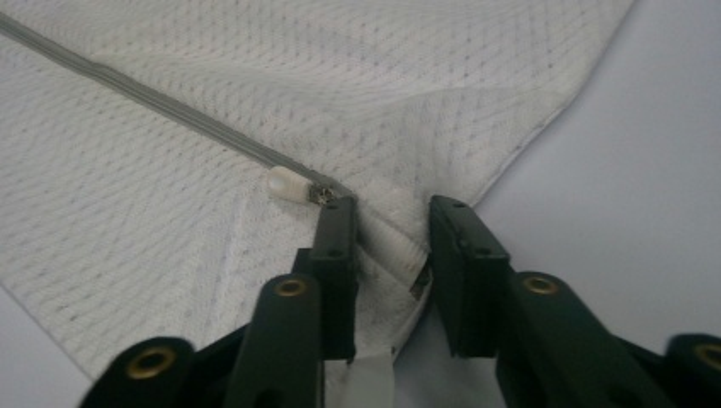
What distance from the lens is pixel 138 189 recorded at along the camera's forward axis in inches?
6.33

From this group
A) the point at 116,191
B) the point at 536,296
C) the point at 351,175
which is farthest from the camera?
the point at 116,191

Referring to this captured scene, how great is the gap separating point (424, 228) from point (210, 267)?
7.6 cm

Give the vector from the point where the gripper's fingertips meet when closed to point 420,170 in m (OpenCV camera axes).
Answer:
(0.012, -0.018, 0.014)

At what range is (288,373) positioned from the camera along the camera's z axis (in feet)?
0.166

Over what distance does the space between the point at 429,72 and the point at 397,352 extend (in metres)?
0.117

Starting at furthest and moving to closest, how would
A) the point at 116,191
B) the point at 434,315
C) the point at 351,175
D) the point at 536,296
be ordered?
the point at 116,191, the point at 351,175, the point at 434,315, the point at 536,296

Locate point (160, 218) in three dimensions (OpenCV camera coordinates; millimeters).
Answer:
(-81, 6, 150)

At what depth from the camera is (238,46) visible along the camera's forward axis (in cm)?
17.8

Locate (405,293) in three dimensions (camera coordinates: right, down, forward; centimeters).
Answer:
(1.3, 2.6, 10.6)

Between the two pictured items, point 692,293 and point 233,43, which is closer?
point 692,293

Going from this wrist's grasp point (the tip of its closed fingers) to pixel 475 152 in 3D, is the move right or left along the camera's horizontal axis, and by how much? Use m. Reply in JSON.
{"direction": "right", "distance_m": 0.032}

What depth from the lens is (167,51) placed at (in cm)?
18.5

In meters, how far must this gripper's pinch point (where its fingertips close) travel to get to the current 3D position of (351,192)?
0.021

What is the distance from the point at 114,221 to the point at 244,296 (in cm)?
7.7

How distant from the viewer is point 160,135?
171mm

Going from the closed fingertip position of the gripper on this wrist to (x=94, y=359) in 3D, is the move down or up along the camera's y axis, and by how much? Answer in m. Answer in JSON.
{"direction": "down", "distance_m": 0.039}

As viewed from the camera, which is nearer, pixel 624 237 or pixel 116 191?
pixel 624 237

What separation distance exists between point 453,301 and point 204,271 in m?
0.089

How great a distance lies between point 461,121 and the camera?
139 mm

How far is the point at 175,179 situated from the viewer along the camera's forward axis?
16.0 centimetres

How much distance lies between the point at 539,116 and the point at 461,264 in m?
0.092

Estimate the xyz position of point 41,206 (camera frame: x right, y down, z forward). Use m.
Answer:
(-0.141, 0.001, 0.162)

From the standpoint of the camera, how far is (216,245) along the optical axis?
0.135 meters

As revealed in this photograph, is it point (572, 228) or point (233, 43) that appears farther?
point (233, 43)

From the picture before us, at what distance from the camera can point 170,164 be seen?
0.538ft

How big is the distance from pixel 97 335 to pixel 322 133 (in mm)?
101
